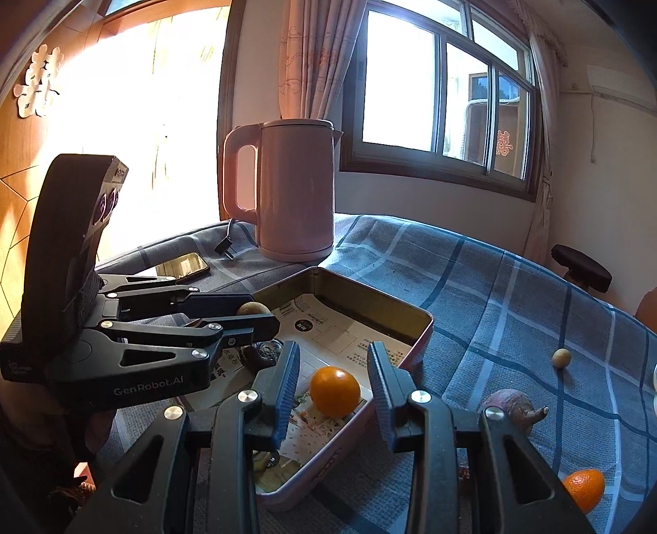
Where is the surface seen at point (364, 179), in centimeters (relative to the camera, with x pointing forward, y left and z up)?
(114.0, -15.7, 50.0)

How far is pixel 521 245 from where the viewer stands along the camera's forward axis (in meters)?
1.805

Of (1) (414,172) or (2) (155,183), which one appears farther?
(2) (155,183)

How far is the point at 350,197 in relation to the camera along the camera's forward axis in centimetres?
116.4

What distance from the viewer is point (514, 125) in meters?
1.359

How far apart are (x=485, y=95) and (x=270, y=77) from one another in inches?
58.12

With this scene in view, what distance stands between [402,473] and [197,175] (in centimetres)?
180.3

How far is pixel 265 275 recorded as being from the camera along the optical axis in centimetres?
34.7

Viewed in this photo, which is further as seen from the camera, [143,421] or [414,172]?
[414,172]

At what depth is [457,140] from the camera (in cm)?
129.0

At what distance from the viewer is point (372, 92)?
3.291ft

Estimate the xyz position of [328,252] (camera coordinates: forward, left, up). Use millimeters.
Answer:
(436, 5, 52)

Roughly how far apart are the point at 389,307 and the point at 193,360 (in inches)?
7.53

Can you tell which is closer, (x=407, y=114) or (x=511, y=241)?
(x=407, y=114)

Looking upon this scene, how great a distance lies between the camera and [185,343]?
0.348 ft

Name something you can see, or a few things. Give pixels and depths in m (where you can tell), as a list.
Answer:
- mandarin [585, 489]
- orange [335, 392]: 0.157 m
- purple fruit [513, 409]: 0.123 m

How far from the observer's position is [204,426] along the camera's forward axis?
6.4 cm

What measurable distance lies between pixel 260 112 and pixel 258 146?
0.737m
